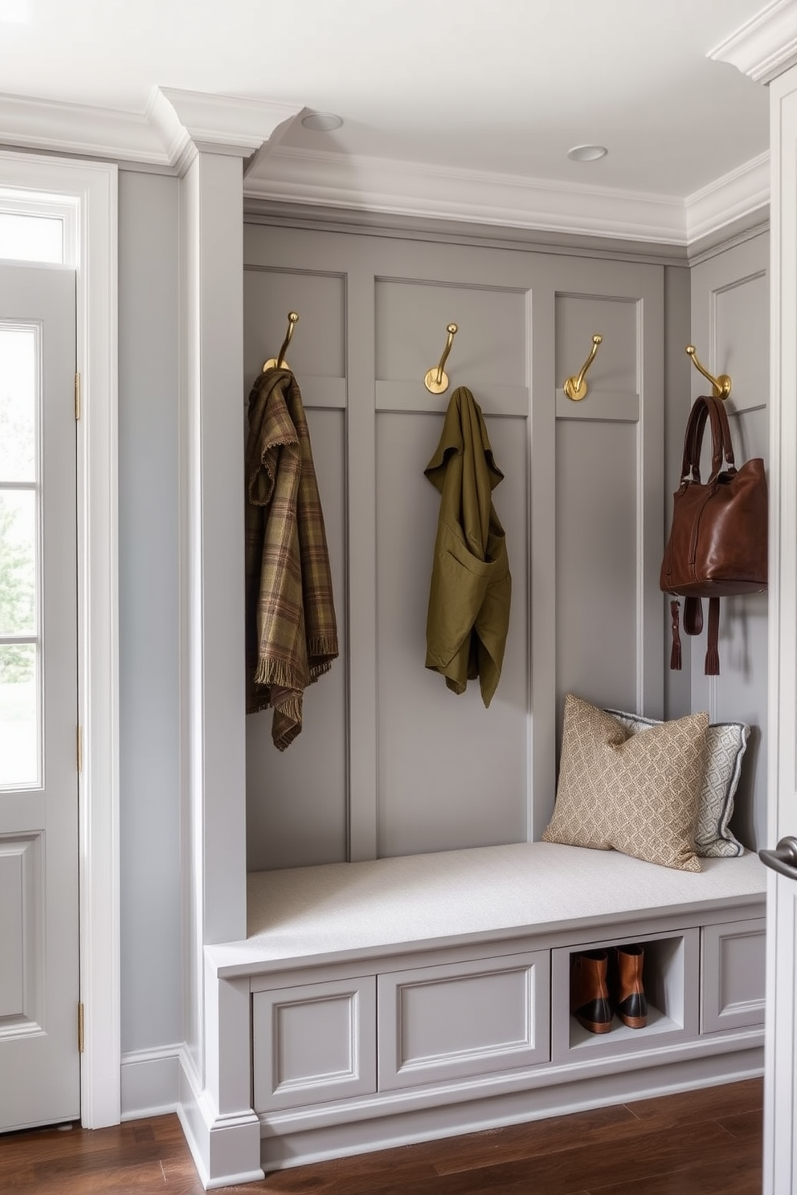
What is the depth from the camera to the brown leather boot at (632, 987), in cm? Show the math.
Edges: (632, 945), (632, 1029)
Physical size parallel to the image plane ≈ 20.7 cm
Size in the image = 1029 - 945 = 84 px
Focal length ≈ 1020 px
Distance = focal length · physical size / size in the image = 1020 · 20.7 / 84 = 251.4 cm
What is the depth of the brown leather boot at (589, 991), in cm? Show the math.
Edges: (587, 951), (593, 1033)
Physical size parallel to the image plane ≈ 20.5 cm
Size in the image = √((593 - 587)² + (1033 - 951)²) = 82 px
Distance = focal length · physical size / size in the image = 1020 · 20.5 / 82 = 255.0 cm
